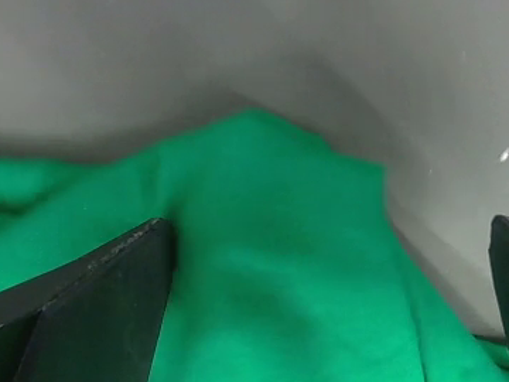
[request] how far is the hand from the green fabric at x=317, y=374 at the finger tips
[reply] About 40mm straight-line.
